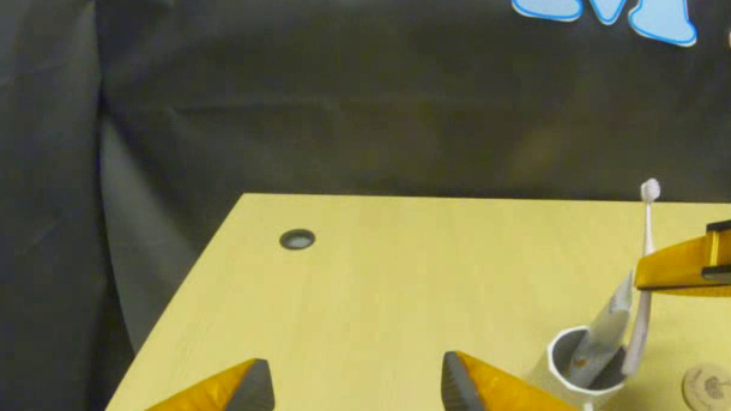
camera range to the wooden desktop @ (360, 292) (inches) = 21.0
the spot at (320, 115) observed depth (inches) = 28.6
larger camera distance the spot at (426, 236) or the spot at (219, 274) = spot at (426, 236)
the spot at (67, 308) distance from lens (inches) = 25.3
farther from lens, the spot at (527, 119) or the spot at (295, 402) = spot at (527, 119)
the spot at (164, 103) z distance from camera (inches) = 29.0
